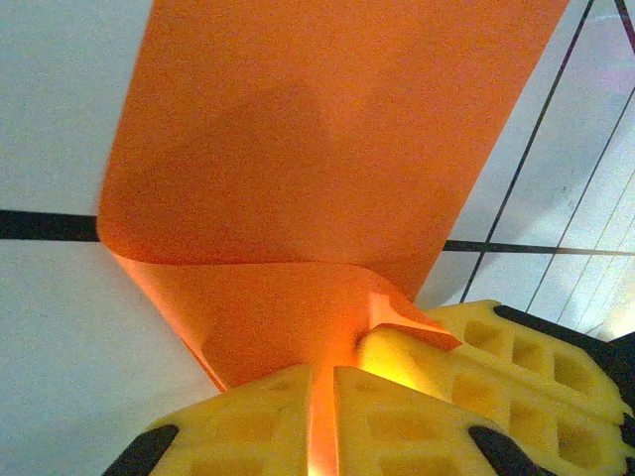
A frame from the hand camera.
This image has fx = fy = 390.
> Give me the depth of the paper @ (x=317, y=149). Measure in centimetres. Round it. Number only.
8
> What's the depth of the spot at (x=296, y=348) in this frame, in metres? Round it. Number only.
0.09
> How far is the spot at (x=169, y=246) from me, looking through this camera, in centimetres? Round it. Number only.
6
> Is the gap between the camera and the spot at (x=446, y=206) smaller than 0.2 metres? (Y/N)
Y
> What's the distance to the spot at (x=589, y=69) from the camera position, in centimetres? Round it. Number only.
15
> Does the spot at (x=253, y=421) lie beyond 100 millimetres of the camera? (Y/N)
N
